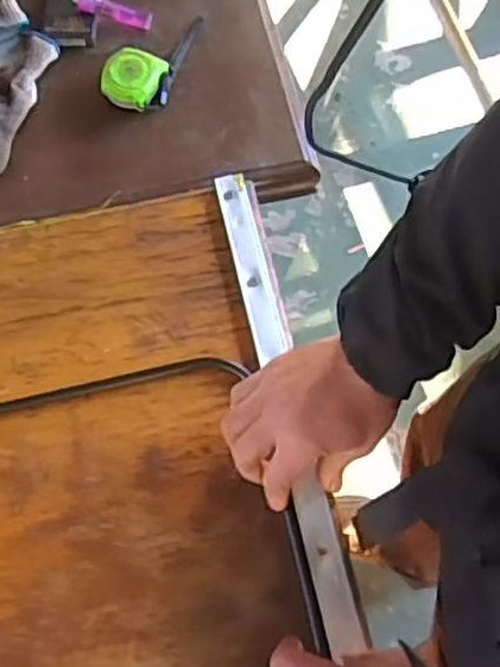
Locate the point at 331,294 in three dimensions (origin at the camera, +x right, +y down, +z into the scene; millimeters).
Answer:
(162, -78, 1514)

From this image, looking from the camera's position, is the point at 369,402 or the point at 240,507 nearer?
the point at 369,402

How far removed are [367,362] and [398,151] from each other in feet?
3.904

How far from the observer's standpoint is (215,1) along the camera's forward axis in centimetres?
82.3

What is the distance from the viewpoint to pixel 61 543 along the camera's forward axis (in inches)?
25.47

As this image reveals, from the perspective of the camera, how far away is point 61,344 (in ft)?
2.287

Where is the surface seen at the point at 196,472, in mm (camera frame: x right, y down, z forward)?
(-46, 118, 662)

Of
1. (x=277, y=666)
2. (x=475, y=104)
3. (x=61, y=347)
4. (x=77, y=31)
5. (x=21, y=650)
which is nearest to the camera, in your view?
(x=277, y=666)

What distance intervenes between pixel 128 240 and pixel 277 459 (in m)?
0.264

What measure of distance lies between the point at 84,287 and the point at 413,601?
3.015 feet

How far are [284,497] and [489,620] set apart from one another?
0.227 m

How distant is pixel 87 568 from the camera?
0.638 m

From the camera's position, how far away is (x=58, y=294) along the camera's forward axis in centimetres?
71.2

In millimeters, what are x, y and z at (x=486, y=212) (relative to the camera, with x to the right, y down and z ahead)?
(140, -72, 453)

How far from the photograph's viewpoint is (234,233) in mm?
710

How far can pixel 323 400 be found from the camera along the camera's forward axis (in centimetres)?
57.0

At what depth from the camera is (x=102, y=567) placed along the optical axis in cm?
63.9

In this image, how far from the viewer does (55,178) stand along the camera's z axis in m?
0.745

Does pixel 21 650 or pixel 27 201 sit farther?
pixel 27 201

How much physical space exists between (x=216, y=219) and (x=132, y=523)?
0.953 ft

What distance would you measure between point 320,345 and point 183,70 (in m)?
0.369

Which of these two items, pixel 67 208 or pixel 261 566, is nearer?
pixel 261 566

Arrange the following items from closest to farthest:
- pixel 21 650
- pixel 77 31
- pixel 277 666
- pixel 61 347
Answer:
pixel 277 666 → pixel 21 650 → pixel 61 347 → pixel 77 31
